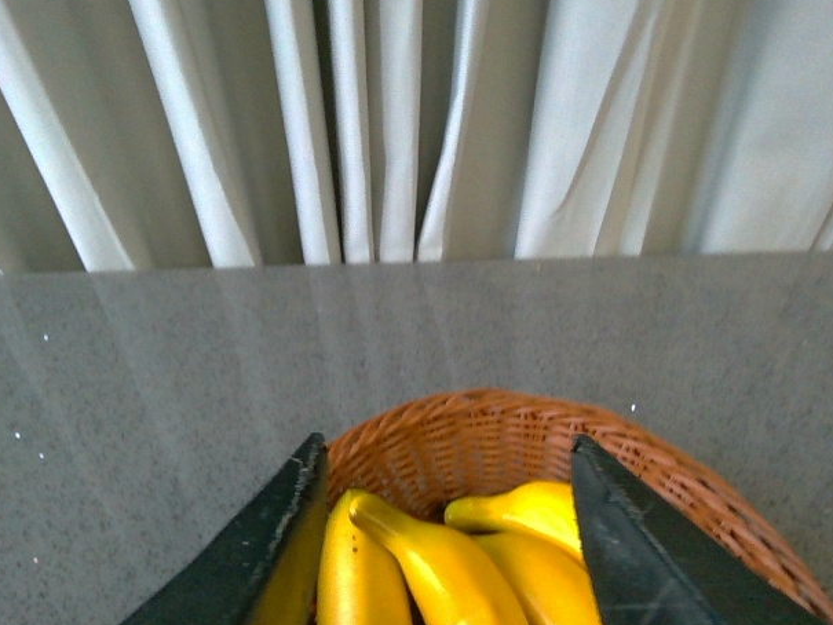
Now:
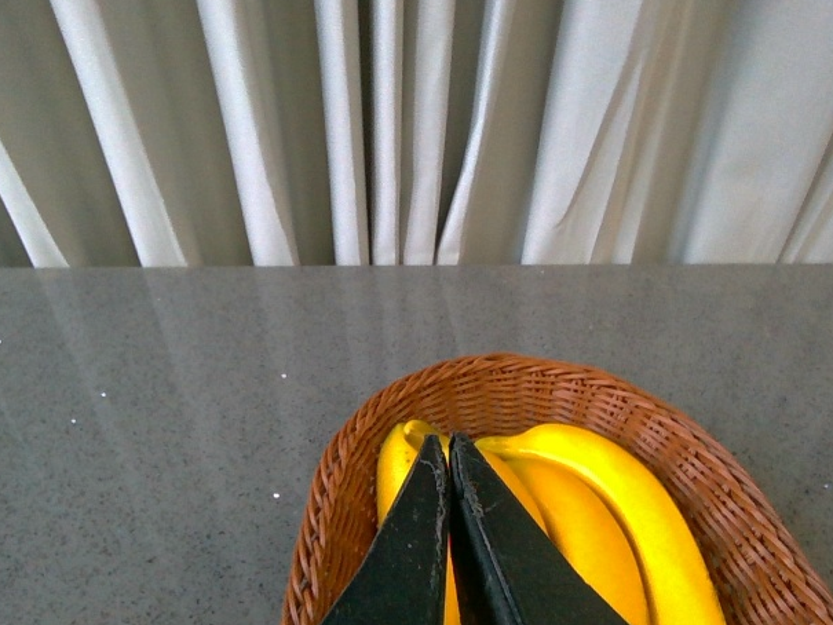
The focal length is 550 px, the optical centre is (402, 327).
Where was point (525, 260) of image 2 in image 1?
[518, 253]
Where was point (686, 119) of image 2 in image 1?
[706, 85]
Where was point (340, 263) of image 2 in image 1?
[308, 261]
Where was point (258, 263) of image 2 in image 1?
[215, 264]
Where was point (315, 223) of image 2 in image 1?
[278, 218]
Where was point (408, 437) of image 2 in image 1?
[354, 518]
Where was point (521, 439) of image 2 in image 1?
[505, 503]
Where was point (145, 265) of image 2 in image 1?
[88, 269]
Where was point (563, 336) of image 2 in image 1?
[562, 348]
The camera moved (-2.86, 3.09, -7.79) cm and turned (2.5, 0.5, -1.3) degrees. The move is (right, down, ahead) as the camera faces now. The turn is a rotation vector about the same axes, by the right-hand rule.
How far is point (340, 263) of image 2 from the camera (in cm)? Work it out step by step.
In image 1: (308, 261)
Lens distortion: small
Without the rotation = (308, 261) rotated by (-2.5, -0.5, 1.3) degrees = (305, 283)
Parallax in x = 305 − 340 = -35 px
Pixels from centre = 305 − 402 = -97 px
Depth = (focal length × move right − pixels from centre × move ahead) ÷ parallax = (550 × (-2.86) − (-97) × (-7.79)) ÷ (-35) = (-1573 − 755.63) ÷ (-35) = -2328.63 ÷ (-35) = 66.5 cm
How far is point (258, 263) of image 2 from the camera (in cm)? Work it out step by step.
In image 1: (215, 264)
Lens distortion: small
Without the rotation = (215, 264) rotated by (-2.5, -0.5, 1.3) degrees = (212, 284)
Parallax in x = 212 − 258 = -46 px
Pixels from centre = 212 − 402 = -190 px
Depth = (focal length × move right − pixels from centre × move ahead) ÷ parallax = (550 × (-2.86) − (-190) × (-7.79)) ÷ (-46) = (-1573 − 1480.1) ÷ (-46) = -3053.1 ÷ (-46) = 66.4 cm
